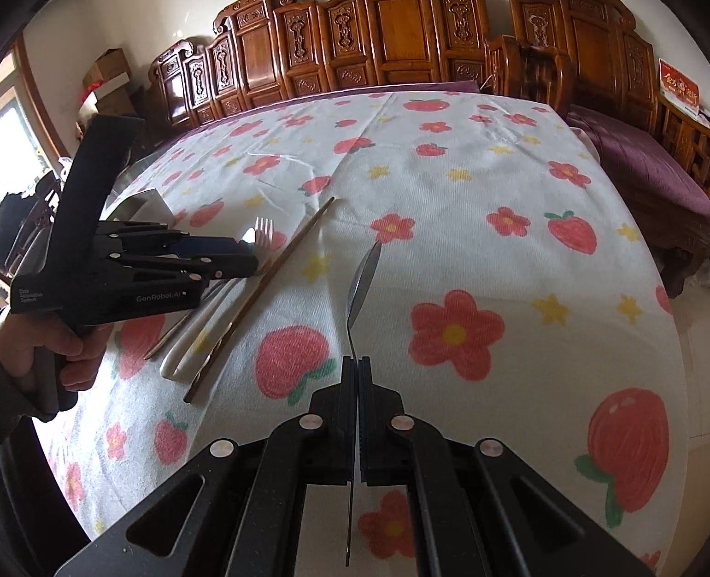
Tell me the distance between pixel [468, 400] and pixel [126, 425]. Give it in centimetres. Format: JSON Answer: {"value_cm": 24.5}
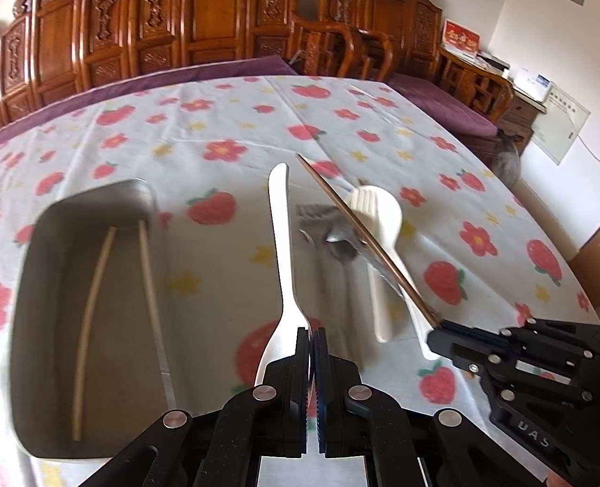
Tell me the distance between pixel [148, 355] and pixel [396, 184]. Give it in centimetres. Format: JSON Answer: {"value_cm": 32.7}
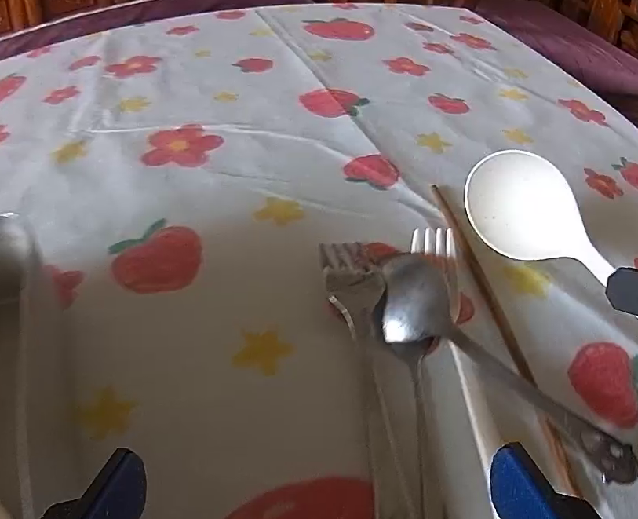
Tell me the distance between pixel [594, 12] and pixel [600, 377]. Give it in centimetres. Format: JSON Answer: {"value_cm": 137.0}
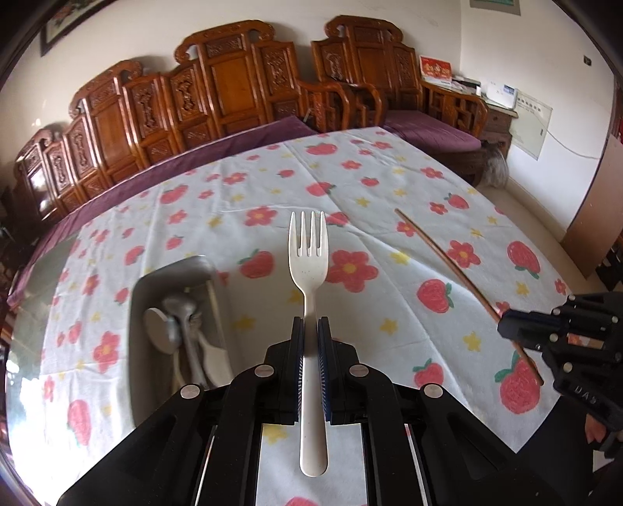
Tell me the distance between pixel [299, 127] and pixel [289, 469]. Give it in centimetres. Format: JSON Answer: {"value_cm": 114.6}
